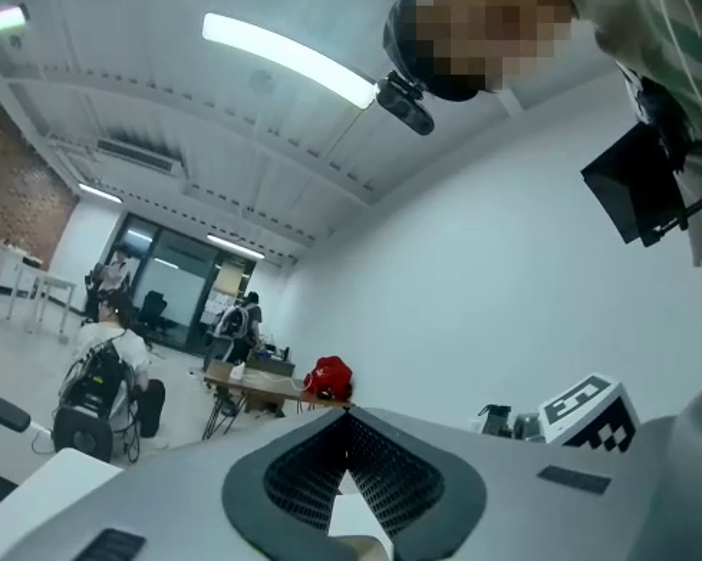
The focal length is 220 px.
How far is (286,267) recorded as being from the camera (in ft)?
15.264

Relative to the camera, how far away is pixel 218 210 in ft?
11.123

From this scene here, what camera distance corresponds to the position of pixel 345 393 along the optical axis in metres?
1.460

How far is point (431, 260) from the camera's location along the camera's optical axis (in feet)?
4.607

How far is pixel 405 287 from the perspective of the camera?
1513 mm

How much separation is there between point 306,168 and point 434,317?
1.983 m

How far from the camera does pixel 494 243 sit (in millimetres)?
1046

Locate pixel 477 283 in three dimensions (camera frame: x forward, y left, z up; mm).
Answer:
(1048, -655, -5)

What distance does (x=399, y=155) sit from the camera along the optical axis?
2.018m

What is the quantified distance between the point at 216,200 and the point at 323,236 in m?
1.990

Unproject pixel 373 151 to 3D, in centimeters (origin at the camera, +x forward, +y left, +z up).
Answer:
(205.0, -23.2, 130.1)

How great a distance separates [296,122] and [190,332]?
4135 mm

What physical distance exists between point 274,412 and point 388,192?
3112 millimetres

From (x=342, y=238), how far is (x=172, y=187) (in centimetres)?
278.1

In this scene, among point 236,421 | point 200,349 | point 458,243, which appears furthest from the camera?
point 200,349

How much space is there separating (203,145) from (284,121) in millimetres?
1289

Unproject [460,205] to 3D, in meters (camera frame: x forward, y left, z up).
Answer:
(1.371, -0.732, 0.514)

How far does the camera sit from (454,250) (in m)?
1.269

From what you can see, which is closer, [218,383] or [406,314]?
[218,383]

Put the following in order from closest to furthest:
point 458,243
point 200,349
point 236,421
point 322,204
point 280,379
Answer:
point 458,243
point 280,379
point 236,421
point 322,204
point 200,349

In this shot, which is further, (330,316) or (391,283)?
(330,316)

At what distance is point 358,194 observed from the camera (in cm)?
250.0

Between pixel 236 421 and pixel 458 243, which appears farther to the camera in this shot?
pixel 236 421
